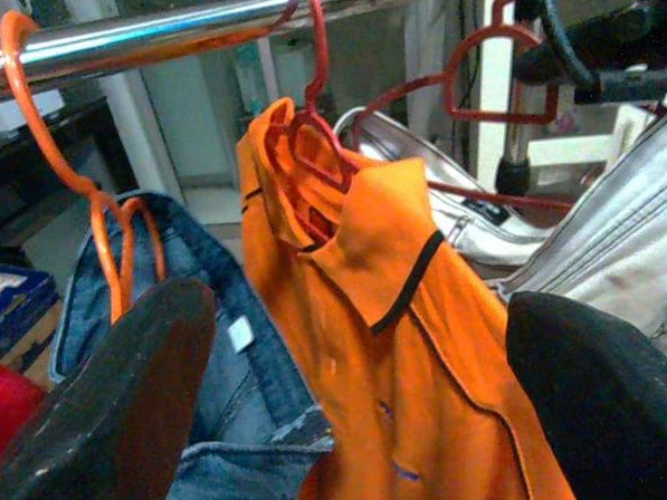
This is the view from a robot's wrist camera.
I'd like the distance from the camera to the spot at pixel [134, 329]. I need it in inches. -> approx. 2.9 in
How far away from the viewer does the spot at pixel [521, 361] sit in inches? -> approx. 3.9 in
What distance is there between the spot at pixel [301, 20] and the spot at pixel [549, 339] in inches? -> approx. 8.1 in
Is it the spot at pixel [386, 344] or the spot at pixel [549, 339] that's closer to the camera? -> the spot at pixel [549, 339]
For this photo, is the spot at pixel [301, 20] or the spot at pixel [336, 190] closer to the camera? -> the spot at pixel [301, 20]
how far away is the spot at pixel [418, 227] from the camera in this shot
I need it in inches. -> approx. 8.8 in
